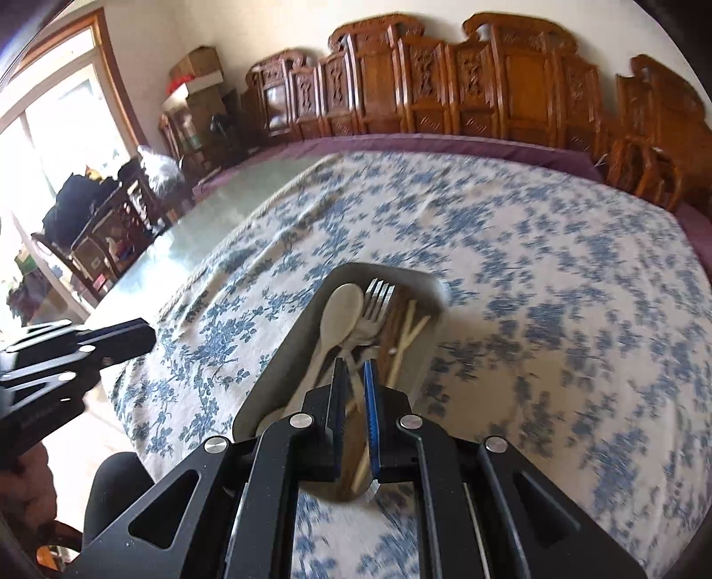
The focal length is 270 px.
[INFO] distance camera to the point at (403, 140): 104.4cm
[INFO] the point at (383, 196) observed depth: 47.7cm
[INFO] larger camera distance the point at (155, 207) or the point at (482, 177): the point at (155, 207)
[INFO] measured depth of the point at (316, 103): 124.7cm
[INFO] distance camera to the point at (533, 181): 43.1cm
[INFO] depth to the point at (262, 84): 130.2cm
